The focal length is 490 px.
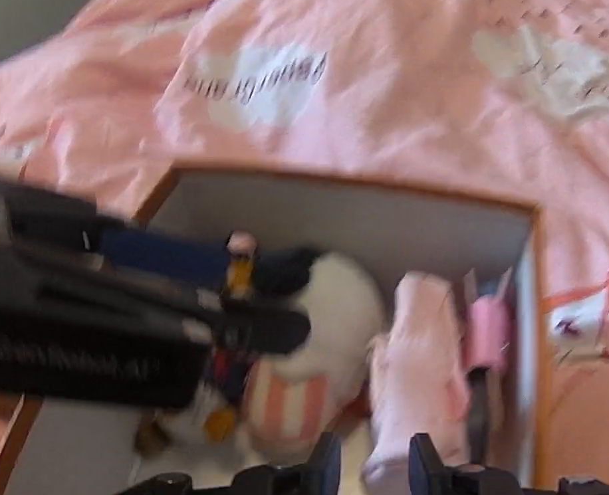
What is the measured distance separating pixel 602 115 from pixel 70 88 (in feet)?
1.925

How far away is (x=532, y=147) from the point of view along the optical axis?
39.8 centimetres

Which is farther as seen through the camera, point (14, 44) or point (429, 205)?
point (14, 44)

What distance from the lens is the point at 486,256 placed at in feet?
0.895

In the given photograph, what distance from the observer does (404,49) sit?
0.461 metres

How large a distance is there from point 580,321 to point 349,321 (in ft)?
0.555

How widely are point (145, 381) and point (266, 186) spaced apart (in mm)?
193

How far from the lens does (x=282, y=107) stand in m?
0.480

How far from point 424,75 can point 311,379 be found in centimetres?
33.0

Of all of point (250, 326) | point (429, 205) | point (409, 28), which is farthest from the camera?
point (409, 28)

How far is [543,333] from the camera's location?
19.6 centimetres

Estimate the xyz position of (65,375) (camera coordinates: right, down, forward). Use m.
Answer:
(-0.051, 0.025, 0.094)

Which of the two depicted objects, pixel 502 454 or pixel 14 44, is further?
pixel 14 44

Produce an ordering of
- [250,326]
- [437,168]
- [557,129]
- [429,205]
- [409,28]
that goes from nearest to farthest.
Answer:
[250,326], [429,205], [437,168], [557,129], [409,28]

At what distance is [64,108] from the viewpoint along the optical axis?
0.502m

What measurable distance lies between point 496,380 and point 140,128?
43.3cm

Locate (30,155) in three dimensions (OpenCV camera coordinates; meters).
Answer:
(-0.287, -0.104, 0.459)

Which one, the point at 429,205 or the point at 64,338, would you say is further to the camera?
the point at 429,205

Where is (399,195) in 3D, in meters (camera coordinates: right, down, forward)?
(0.051, -0.029, 0.268)

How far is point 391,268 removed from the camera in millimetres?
301

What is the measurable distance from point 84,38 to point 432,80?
0.479m

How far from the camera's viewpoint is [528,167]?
38.8 cm

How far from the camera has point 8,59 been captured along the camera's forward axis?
1.381m
